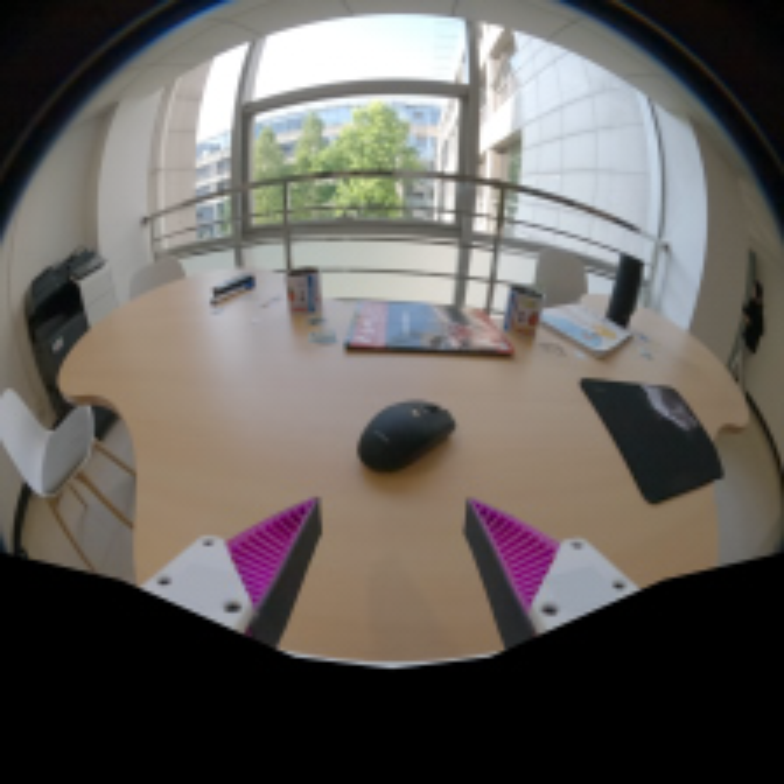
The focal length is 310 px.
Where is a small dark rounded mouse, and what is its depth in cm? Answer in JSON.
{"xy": [397, 435], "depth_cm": 29.0}
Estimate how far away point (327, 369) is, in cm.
43.0
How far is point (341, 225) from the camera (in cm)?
169.9
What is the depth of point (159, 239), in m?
1.711
